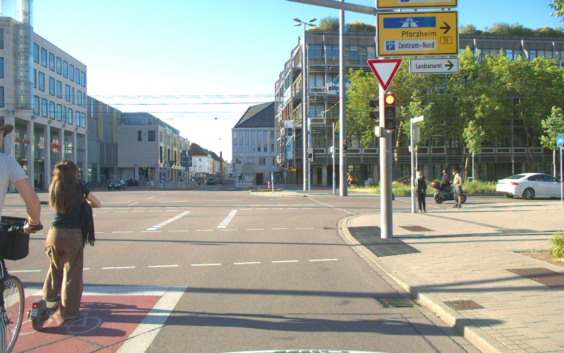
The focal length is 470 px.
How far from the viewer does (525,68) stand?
197 ft

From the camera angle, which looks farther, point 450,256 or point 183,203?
point 183,203

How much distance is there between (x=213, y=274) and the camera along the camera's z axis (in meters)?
7.41

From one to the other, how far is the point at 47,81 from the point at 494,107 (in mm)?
61561

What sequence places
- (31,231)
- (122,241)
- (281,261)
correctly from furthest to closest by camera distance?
(122,241) > (281,261) > (31,231)

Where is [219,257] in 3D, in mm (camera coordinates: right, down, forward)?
(-1227, 1470, 8732)

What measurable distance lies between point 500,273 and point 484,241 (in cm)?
326

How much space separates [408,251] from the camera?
9161 millimetres

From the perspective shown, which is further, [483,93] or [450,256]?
[483,93]

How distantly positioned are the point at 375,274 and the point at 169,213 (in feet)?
41.8

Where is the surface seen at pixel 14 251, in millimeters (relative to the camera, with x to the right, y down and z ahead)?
(-2006, 546, 3493)

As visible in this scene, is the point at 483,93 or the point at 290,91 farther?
the point at 290,91

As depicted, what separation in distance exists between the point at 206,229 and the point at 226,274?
5.80 meters

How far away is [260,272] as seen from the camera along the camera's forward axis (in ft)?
24.2

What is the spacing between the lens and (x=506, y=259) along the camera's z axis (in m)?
8.05

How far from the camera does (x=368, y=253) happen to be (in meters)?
9.24

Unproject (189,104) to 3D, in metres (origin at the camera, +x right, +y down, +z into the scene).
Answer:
(-7.45, -5.08, 36.52)

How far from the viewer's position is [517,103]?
69082 millimetres

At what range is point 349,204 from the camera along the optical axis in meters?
22.8

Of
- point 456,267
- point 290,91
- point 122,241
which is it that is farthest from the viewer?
point 290,91

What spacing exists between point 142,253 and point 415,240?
5.87m

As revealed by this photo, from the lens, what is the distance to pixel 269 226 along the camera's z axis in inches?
536

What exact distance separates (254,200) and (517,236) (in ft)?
54.1
